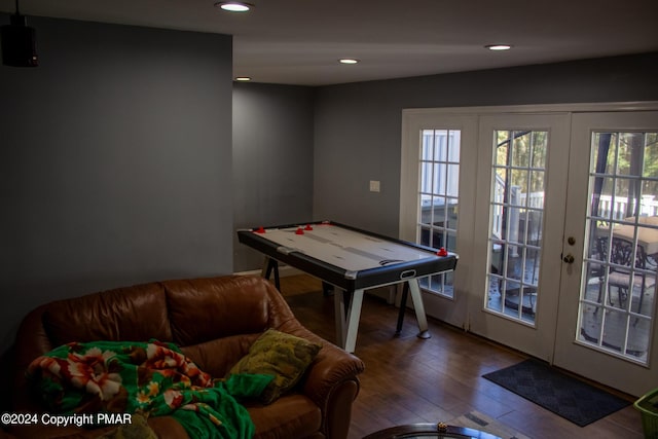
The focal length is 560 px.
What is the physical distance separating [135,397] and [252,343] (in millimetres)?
809

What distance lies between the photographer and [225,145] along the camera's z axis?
3.32m

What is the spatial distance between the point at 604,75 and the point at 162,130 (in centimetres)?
284

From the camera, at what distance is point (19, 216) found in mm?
2770

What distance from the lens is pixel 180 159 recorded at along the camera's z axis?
10.5 ft

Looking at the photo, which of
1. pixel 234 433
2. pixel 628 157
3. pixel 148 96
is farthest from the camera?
pixel 628 157

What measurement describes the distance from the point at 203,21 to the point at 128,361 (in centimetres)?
165

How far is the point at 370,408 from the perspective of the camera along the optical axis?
350cm

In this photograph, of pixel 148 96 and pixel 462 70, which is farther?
pixel 462 70

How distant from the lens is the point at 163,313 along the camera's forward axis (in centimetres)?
297

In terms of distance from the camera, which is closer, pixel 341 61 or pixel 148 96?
pixel 148 96

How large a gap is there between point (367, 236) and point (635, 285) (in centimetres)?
227

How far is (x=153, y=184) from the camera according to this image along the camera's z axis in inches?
123

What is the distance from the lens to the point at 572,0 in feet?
6.56

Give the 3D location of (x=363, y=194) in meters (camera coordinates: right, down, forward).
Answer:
(0.36, -0.26, 5.86)

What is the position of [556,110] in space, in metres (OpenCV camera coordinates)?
(1.61, -0.77, 3.95)

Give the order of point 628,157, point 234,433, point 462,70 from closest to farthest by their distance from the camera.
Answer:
point 234,433 → point 628,157 → point 462,70

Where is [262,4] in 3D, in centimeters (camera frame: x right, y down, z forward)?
(-26, -85, 221)

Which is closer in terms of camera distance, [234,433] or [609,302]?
[234,433]

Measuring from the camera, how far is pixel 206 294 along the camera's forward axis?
310 cm

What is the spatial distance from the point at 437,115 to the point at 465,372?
218 cm

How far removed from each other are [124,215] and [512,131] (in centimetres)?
290

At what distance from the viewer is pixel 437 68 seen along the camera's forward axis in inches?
173
